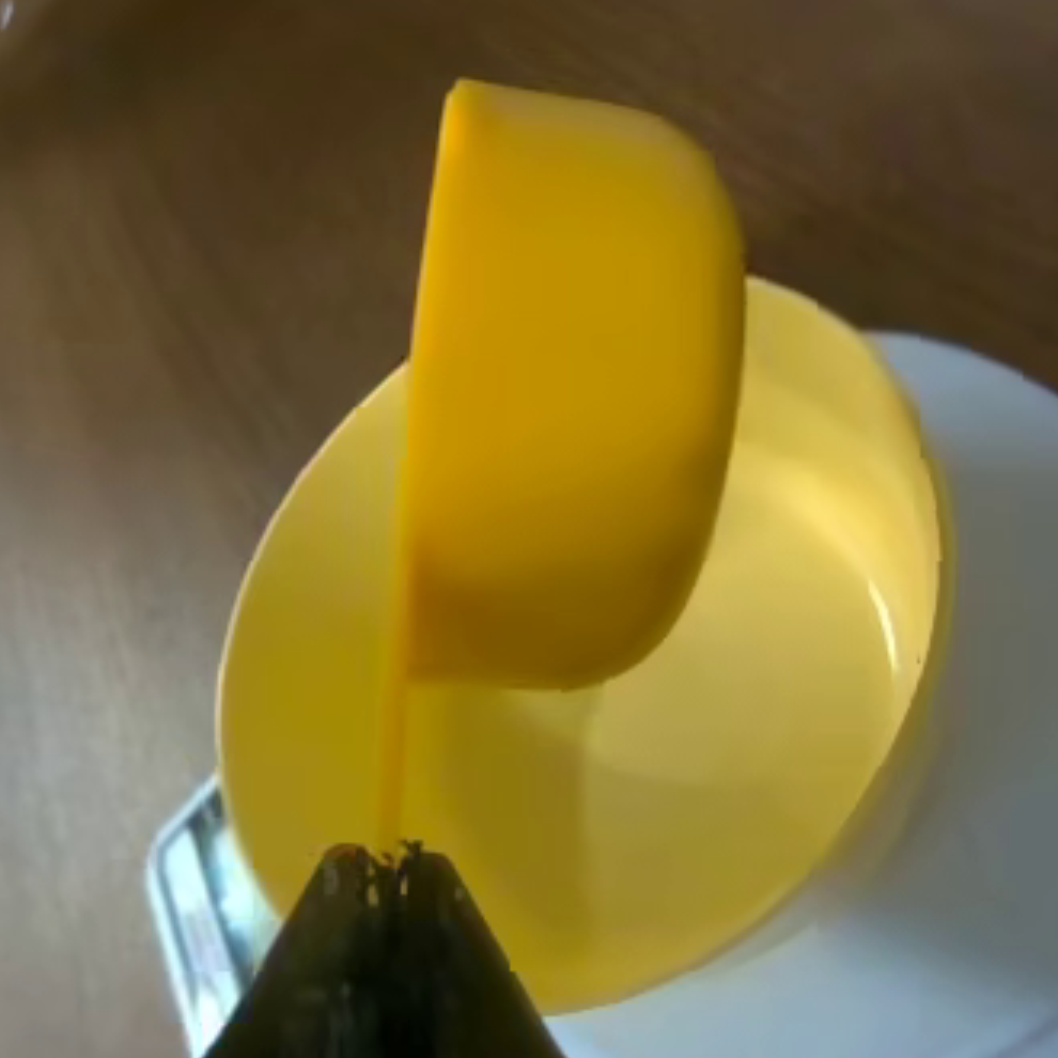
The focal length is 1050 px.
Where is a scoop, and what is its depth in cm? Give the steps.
Location: (575, 367)
Edges: (407, 382), (732, 423)
Size in pixels = √((732 − 407)² + (423 − 382)²) = 328 px
True size ≈ 3.2 cm
Depth = focal length × true size ÷ size in pixels = 1050 × 3.2 ÷ 328 = 10.2 cm
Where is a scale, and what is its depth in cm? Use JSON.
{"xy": [973, 976], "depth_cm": 14.2}
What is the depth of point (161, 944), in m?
0.276
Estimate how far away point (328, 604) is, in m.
0.200
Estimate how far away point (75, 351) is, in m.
0.476
